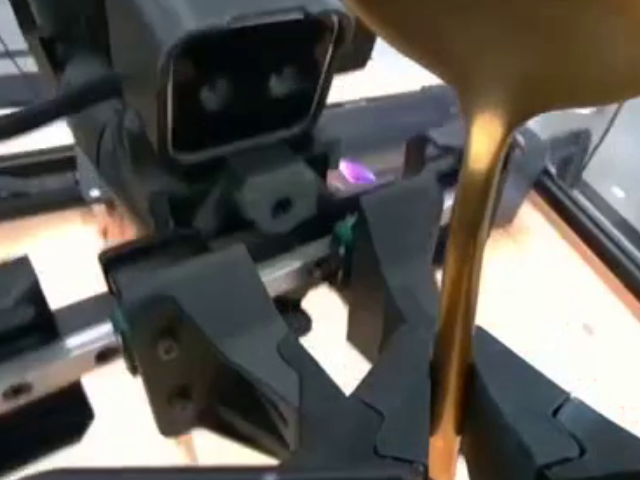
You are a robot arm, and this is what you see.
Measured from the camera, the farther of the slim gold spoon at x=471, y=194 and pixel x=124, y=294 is pixel x=124, y=294.
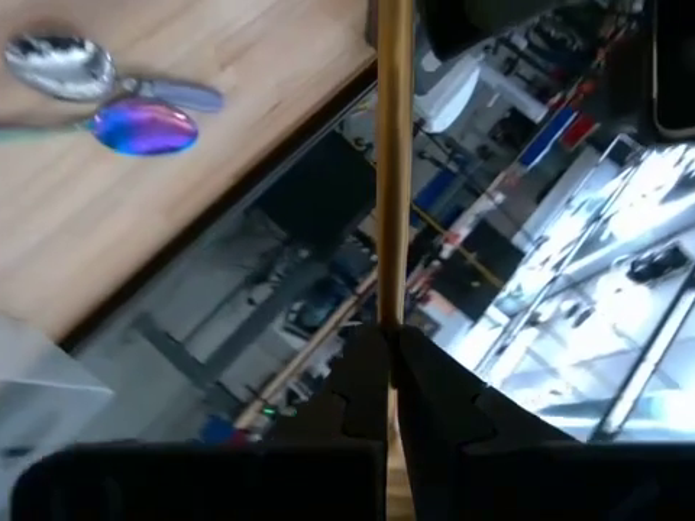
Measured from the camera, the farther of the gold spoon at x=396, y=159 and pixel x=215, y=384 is pixel x=215, y=384.
